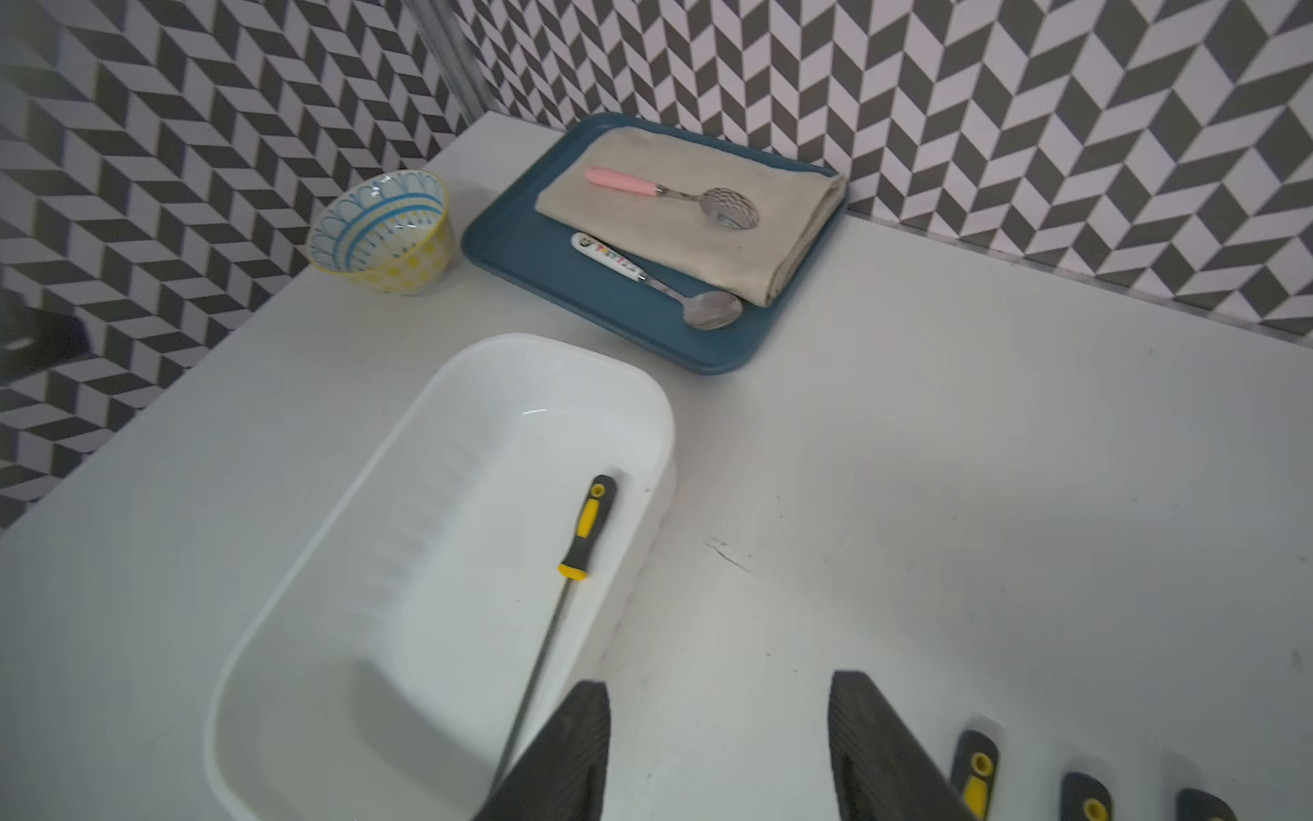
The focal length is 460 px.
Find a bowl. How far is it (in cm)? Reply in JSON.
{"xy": [380, 241], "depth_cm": 44.9}
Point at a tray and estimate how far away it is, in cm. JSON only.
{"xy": [517, 243], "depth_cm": 41.9}
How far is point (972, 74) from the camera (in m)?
0.29
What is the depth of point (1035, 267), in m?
0.35
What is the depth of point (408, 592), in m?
0.29
